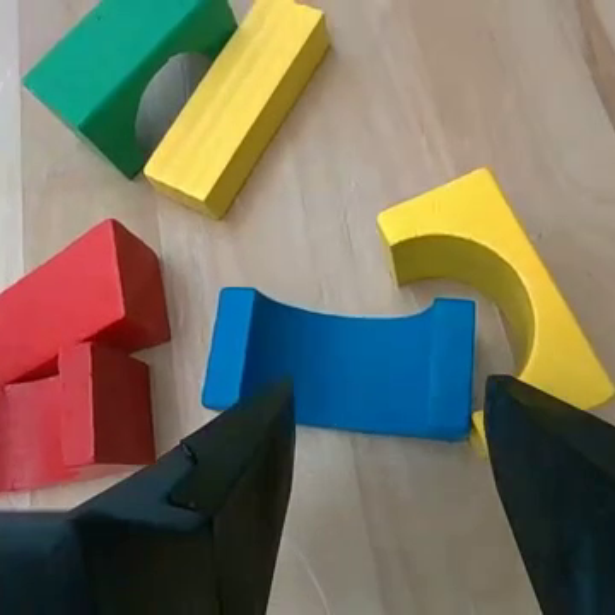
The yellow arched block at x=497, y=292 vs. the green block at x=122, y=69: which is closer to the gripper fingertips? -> the yellow arched block
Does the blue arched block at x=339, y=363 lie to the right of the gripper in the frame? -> no
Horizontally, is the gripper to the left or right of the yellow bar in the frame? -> right
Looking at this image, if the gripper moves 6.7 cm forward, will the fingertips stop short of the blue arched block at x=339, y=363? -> no
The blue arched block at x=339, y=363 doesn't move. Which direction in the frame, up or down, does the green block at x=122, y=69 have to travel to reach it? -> down
